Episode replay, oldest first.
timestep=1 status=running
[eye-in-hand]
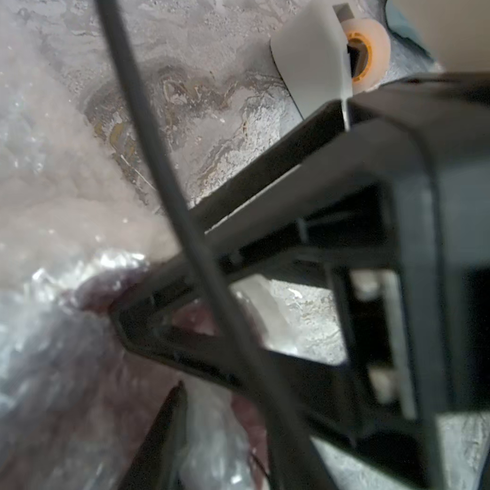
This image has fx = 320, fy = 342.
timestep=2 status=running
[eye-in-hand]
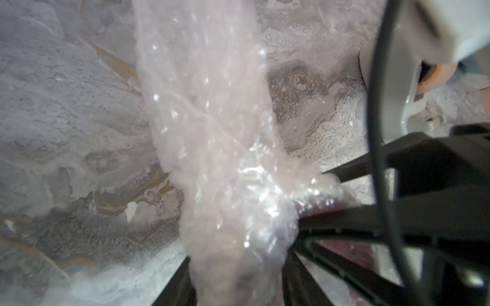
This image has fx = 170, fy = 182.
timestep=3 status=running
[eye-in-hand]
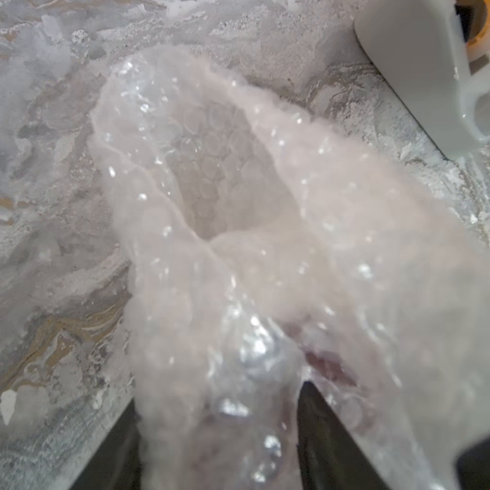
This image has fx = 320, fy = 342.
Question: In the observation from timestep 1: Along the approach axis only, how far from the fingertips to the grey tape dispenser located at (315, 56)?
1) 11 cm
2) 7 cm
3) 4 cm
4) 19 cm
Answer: 4

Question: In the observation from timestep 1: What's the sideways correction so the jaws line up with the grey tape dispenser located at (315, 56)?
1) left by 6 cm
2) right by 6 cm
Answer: 2

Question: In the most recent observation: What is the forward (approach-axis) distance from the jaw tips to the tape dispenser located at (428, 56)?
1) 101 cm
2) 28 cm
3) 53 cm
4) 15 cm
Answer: 4

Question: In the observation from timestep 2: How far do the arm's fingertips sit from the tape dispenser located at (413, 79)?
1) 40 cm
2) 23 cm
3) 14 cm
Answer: 2

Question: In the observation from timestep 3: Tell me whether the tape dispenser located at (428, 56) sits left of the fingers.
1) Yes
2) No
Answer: 2

